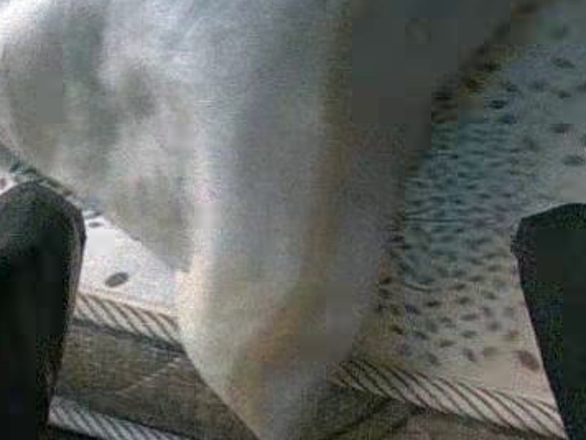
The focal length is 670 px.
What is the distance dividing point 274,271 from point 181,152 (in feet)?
0.122

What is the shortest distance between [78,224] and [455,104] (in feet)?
0.676

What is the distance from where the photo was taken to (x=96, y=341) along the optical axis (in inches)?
9.16

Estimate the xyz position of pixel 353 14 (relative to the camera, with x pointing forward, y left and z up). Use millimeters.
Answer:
(153, -14, 47)

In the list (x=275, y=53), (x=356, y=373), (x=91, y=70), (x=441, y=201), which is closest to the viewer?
(x=275, y=53)

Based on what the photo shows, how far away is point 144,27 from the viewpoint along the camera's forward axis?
14.5cm

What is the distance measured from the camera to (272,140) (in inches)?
5.95

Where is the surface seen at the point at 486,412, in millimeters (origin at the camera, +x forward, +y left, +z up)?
(212, -59, -59)

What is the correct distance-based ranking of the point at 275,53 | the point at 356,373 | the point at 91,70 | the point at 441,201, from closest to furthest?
the point at 275,53, the point at 91,70, the point at 356,373, the point at 441,201

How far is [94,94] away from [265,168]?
5.7cm

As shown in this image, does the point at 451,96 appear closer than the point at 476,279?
No

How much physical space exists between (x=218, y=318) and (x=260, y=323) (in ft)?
0.043

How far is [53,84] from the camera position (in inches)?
7.16

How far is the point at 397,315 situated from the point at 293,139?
0.098 meters

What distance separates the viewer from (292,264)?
166 millimetres

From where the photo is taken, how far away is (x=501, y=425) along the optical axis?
21.4cm

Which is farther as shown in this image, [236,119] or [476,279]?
[476,279]

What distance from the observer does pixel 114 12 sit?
5.83 inches

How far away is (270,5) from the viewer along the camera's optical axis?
140 millimetres

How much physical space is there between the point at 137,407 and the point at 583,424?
0.190 m

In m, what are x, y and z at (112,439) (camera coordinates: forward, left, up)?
(0.272, 0.073, -0.089)

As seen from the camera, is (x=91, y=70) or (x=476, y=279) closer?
(x=91, y=70)

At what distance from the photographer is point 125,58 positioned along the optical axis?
15.5 centimetres
